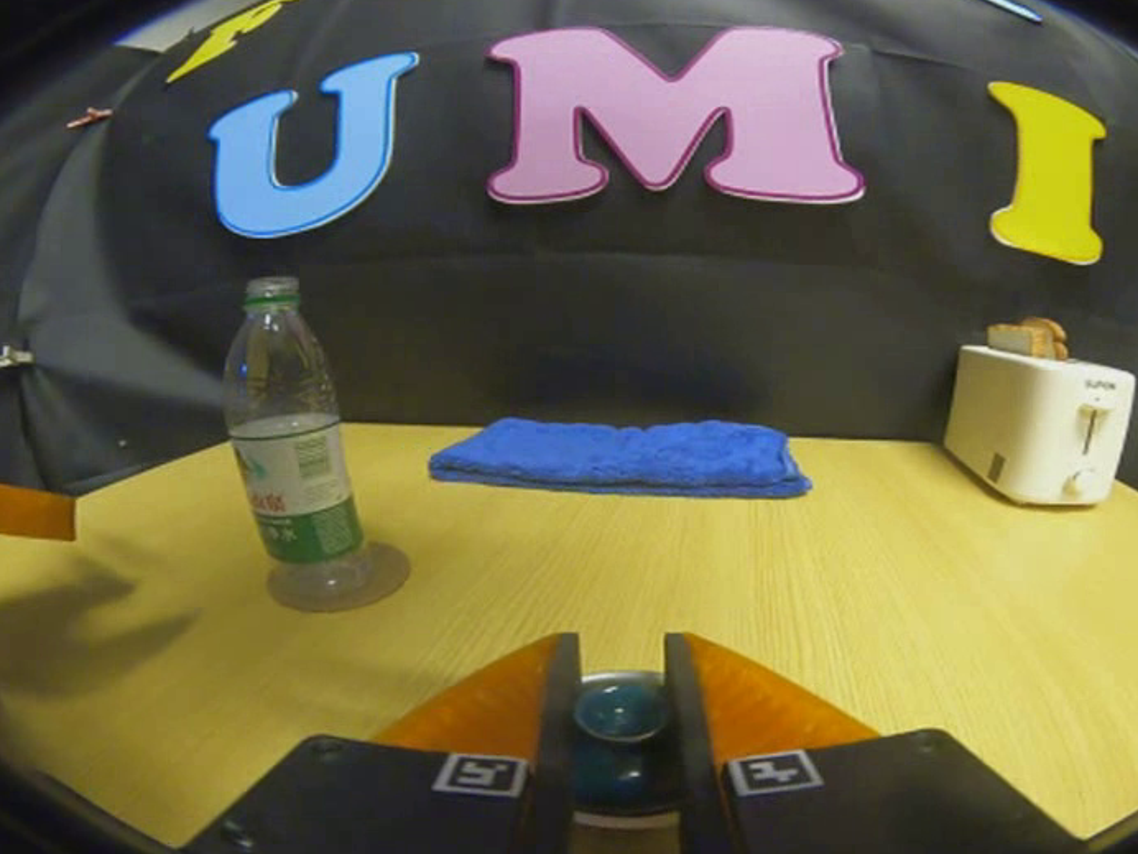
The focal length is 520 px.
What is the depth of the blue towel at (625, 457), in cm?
54.6
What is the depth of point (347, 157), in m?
0.510
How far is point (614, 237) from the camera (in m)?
0.533
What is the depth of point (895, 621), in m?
0.258
